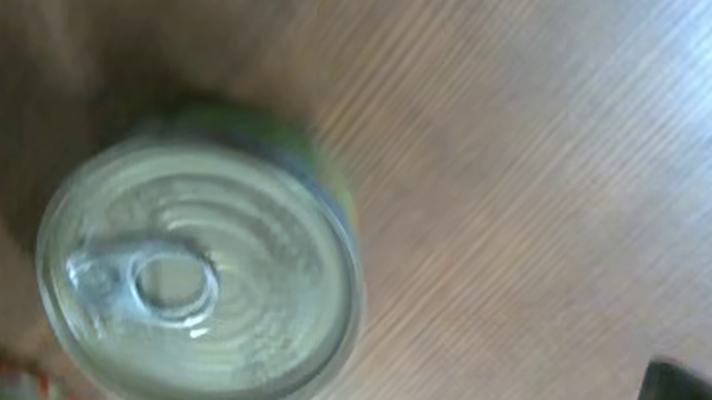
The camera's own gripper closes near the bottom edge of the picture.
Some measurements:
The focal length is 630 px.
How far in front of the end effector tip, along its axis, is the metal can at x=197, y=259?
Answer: 0.05 m
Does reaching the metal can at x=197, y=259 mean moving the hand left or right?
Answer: Left
